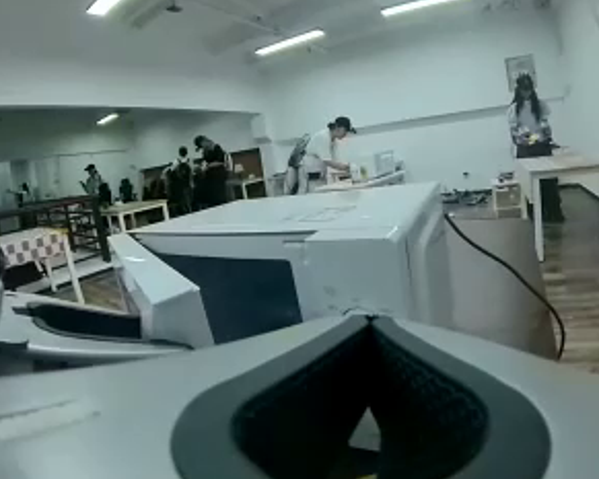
Need depth of the spot near (330, 249) from the camera. 0.26 m.
Determine whether pixel (274, 56) or pixel (439, 46) is closer to the camera. Pixel (439, 46).
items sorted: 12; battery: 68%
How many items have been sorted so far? 12 items have been sorted so far.
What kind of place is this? A large room with white walls and tables
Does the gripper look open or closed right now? Its dark fingers meet at the tips, so it looks closed.
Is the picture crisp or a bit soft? It is a bit soft and grainy, without much fine detail.
